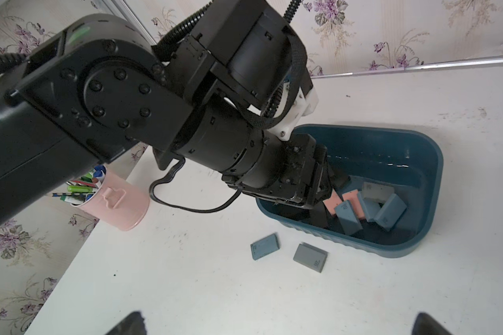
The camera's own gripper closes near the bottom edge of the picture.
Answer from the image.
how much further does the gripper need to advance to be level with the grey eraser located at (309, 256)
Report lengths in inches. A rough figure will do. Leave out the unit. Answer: 9
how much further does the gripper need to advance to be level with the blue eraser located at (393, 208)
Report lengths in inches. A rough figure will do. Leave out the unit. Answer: 10
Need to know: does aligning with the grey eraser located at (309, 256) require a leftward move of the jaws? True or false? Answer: False
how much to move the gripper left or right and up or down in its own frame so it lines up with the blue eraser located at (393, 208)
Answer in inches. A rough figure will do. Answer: 6 to the right, 4 down
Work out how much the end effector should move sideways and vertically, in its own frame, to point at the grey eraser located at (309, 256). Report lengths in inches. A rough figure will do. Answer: 2 to the right, 7 down
